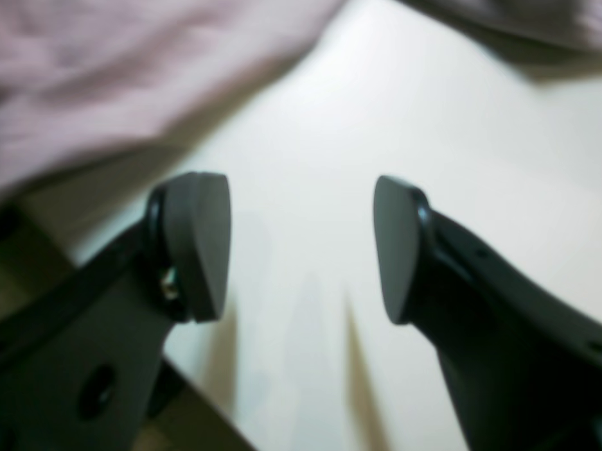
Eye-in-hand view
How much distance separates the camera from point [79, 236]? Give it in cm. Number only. 15.6
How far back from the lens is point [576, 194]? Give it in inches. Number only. 6.4
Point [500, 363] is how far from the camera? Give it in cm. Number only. 6.4
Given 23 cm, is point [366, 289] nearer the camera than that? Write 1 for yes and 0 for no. 1
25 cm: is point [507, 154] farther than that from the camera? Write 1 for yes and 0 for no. 0
